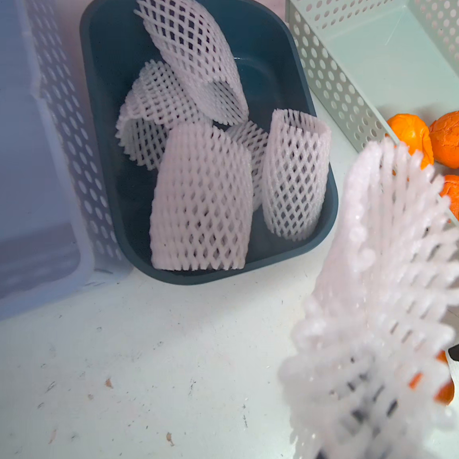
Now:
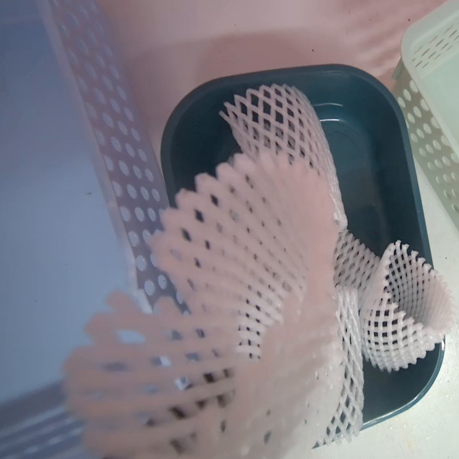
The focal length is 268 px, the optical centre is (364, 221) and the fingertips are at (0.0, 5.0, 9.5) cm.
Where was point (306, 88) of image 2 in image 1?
[210, 10]
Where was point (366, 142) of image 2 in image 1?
[271, 76]
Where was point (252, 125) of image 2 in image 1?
[160, 13]
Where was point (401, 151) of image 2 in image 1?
[293, 63]
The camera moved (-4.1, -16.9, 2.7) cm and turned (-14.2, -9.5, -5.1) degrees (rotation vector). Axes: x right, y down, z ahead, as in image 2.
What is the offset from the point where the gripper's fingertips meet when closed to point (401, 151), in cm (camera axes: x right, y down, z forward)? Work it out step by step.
Same point in image 1: (293, 63)
Lens distortion: small
With the camera's turn undone = (293, 63) rotated by (14.2, 9.5, 5.1) degrees = (349, -43)
Shift in y = -43 − 151 = -194 px
Pixels from centre = -43 − 221 = -264 px
Depth = (focal length × move down − pixels from centre × move ahead) / shift = (268 × (-16.9) − (-264) × 2.7) / (-194) = (-4529.2 − (-712.8)) / (-194) = -3816.4 / (-194) = 19.7 cm
Right of the camera ≈ 2.7 cm
Down from the camera ≈ -4.8 cm
Offset = (right, down, depth) − fingertips = (2.7, -4.8, 19.7) − (0.0, 5.0, 9.5) = (2.7, -9.8, 10.2) cm
Between the fingers? no
